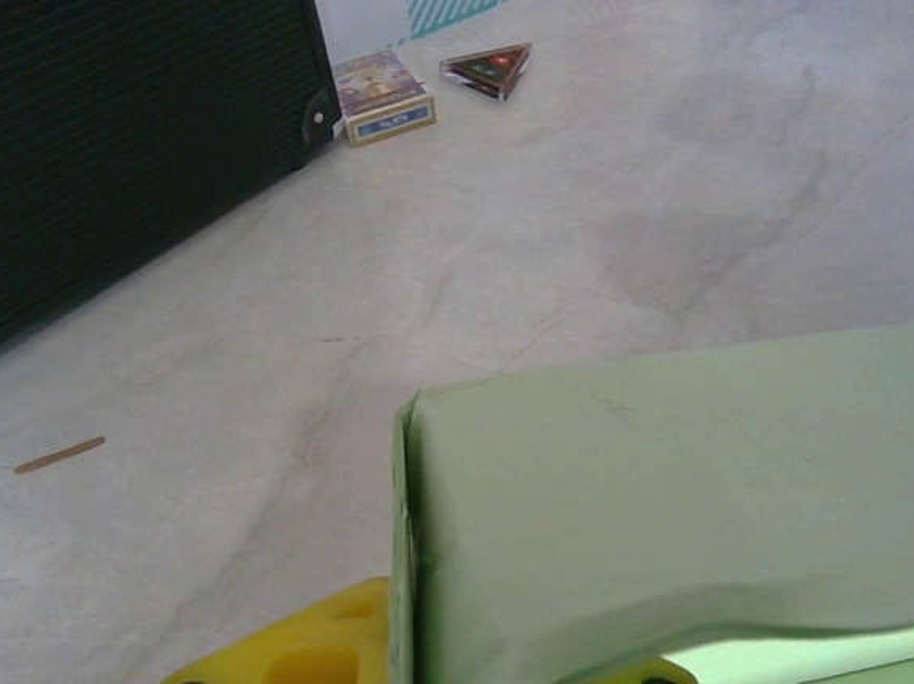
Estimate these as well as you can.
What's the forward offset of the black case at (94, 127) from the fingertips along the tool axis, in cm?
I'd say 24.3 cm.
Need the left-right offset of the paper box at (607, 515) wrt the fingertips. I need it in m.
Roughly 0.022 m to the right for the paper box at (607, 515).
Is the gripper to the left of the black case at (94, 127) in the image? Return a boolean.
False
